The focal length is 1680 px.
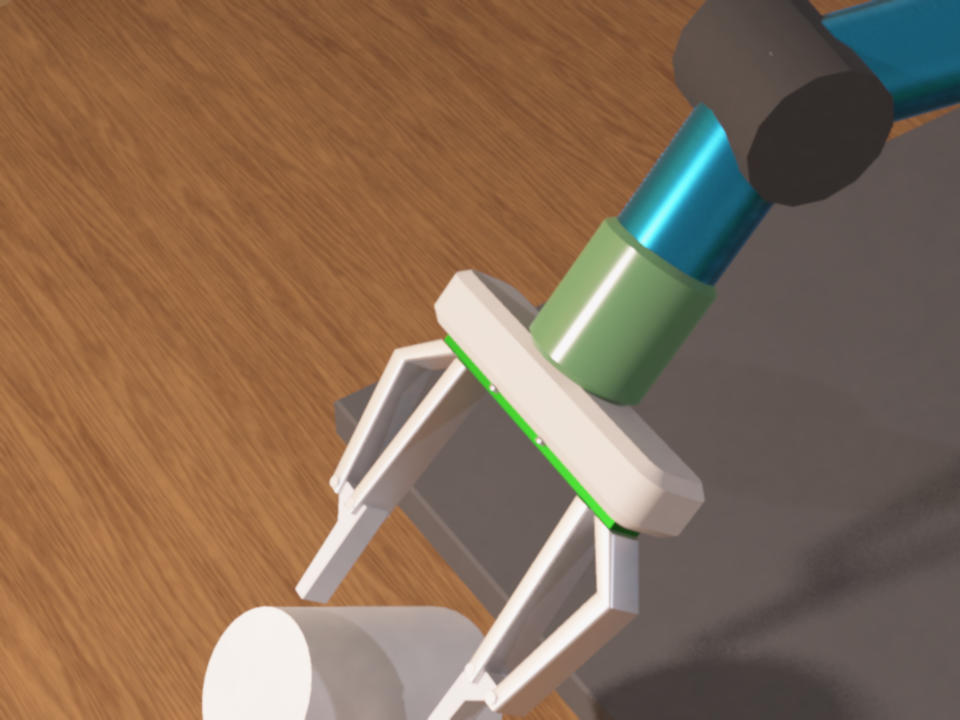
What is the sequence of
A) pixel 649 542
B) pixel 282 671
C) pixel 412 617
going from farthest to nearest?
1. pixel 649 542
2. pixel 412 617
3. pixel 282 671

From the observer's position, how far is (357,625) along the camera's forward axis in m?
0.65

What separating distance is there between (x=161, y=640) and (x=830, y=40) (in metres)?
1.50

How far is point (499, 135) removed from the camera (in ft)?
8.57

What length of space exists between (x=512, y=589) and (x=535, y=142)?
5.886 feet

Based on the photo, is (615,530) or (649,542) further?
(649,542)

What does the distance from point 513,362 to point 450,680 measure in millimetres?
132

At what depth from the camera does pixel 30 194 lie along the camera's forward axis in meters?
2.50

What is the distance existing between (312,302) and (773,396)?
143.5 cm

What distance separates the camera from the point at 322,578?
0.69m

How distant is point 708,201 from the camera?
0.59 metres

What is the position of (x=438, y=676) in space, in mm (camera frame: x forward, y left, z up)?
(659, 16, -124)

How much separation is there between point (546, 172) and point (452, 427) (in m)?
1.90

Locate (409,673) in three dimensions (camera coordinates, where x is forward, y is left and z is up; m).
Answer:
(0.650, 0.027, -0.121)

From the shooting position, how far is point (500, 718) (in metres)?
0.67

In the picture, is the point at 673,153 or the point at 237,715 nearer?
the point at 673,153

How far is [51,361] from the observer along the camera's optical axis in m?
2.25

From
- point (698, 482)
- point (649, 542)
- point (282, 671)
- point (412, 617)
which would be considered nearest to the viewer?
point (698, 482)

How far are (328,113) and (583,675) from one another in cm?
192.4

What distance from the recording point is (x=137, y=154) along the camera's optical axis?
8.444 feet

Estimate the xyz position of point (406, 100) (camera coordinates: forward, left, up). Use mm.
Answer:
(2676, 117, 413)

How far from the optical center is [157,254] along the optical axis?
2.41 meters
